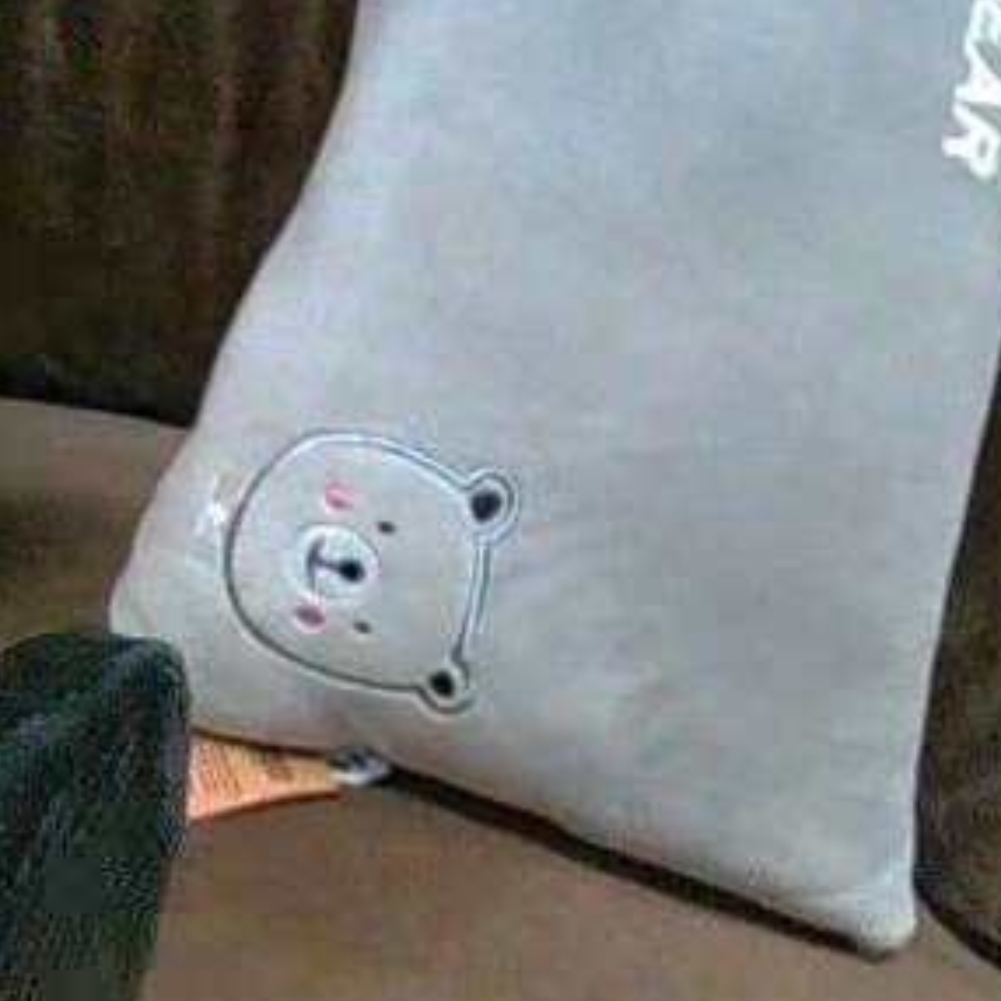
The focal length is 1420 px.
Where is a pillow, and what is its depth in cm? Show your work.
Pixel: (561, 498)
Edges: (318, 168), (997, 334)
Size in the image = √((997 − 318)² + (334 − 168)²) = 699 px
Actual size ≈ 21.4 cm
Distance from the camera = focal length × actual size ÷ size in the image = 1420 × 21.4 ÷ 699 = 43.5 cm
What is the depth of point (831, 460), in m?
0.403
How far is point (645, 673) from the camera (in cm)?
40.8
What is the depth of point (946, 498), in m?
0.419
